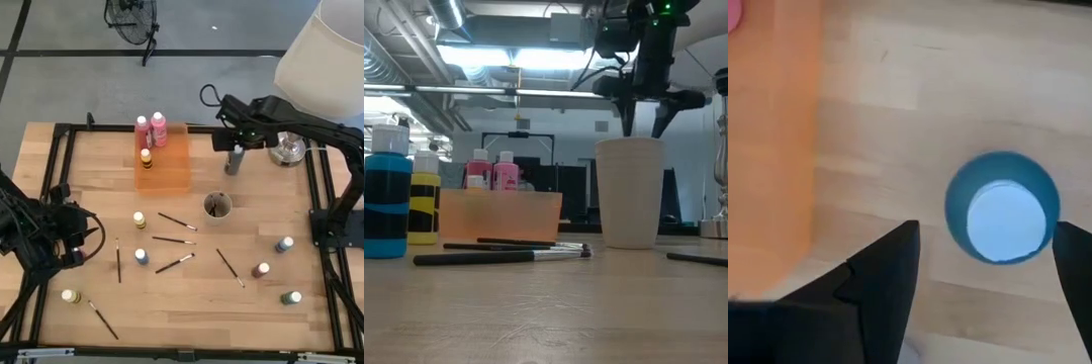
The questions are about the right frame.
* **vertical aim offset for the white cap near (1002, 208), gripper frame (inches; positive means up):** +0.2
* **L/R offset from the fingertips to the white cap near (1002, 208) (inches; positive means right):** +0.2
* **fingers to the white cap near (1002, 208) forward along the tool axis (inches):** 0.3
